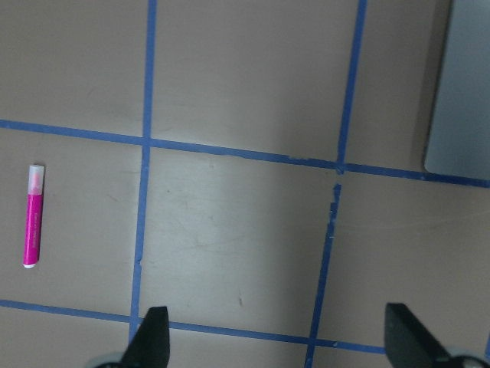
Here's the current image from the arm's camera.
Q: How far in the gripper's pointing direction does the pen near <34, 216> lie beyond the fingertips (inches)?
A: Estimated 11 in.
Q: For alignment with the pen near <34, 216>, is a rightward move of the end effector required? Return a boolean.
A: false
